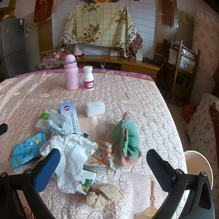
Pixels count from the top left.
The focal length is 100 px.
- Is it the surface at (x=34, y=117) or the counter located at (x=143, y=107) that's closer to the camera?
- The surface at (x=34, y=117)
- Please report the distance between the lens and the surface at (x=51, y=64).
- 128.3 centimetres
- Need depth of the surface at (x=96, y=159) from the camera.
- 17.8 centimetres
